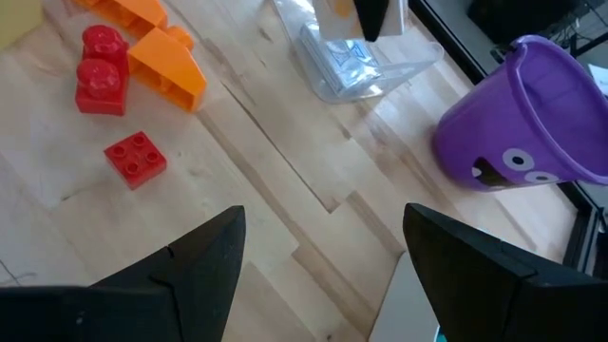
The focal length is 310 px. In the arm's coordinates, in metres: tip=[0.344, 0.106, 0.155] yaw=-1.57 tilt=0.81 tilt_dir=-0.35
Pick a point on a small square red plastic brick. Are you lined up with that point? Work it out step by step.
Small square red plastic brick: pixel (136, 158)
Where the gripper would land if it went straight down: (245, 263)
Offset right in the image ≈ -0.092 m
Offset up in the image ≈ 0.071 m
Image right, in the arm's axes = (cos(yaw), sin(yaw)) = (cos(-1.57), sin(-1.57)) = (0.001, -1.000)
Image up, in the arm's axes = (-sin(yaw), cos(yaw)) = (1.000, 0.001)
Move = offset right × image right + offset up × image up = -0.092 × (0.001, -1.000) + 0.071 × (1.000, 0.001) = (0.071, 0.092) m
Goal = tip + move = (0.344, 0.106) + (0.071, 0.092) = (0.415, 0.198) m
Distance to move = √(0.071² + 0.092²) = 0.116 m
Lined up (within 0.02 m)? 0.116 ≥ 0.02, so no
